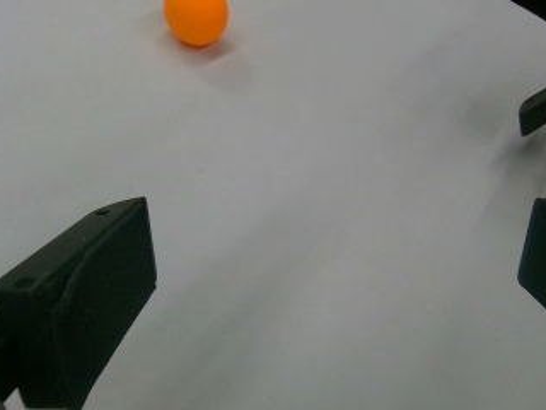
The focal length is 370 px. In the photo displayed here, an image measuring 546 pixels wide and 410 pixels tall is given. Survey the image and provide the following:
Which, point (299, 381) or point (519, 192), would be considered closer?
point (299, 381)

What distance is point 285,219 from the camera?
7.72 inches

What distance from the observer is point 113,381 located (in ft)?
0.479

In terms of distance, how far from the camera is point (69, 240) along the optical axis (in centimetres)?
7.5

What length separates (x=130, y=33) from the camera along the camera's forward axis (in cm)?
24.9

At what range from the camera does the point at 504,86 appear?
11.72 inches

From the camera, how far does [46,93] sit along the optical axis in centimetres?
21.2

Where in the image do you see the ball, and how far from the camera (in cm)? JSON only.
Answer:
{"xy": [197, 21], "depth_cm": 22.9}

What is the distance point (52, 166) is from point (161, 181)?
0.052 metres

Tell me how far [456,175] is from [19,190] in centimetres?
24.6

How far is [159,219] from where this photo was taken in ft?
0.603

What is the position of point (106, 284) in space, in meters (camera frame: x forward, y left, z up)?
(0.076, 0.033, -0.016)

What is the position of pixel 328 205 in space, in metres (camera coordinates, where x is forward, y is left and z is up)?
(0.205, -0.031, -0.001)

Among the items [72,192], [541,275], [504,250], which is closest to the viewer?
[541,275]

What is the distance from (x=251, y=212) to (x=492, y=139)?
0.630ft

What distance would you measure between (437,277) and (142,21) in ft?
0.819

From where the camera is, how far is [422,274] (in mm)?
193
